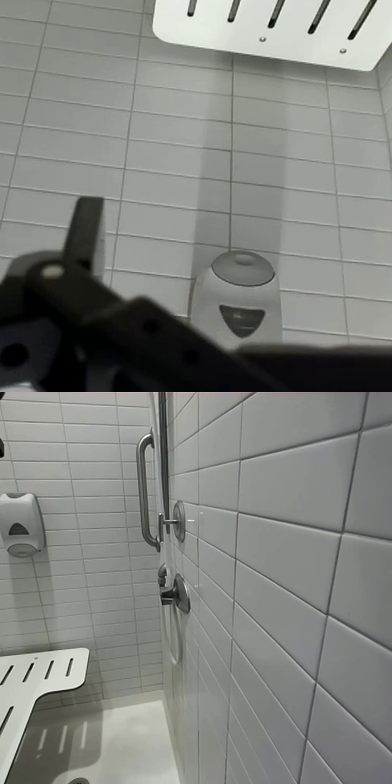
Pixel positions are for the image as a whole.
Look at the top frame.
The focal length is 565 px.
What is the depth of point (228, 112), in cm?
127.4
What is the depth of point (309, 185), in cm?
118.2
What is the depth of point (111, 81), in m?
1.319
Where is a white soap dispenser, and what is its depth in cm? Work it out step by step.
Pixel: (241, 294)
Opposite edges: (190, 301), (279, 296)
Span in the image = √((279 - 190)² + (301 - 296)²) = 89 px
Physical span ≈ 15.0 cm
Depth = focal length · physical span / span in the image = 565 · 15.0 / 89 = 95.2 cm
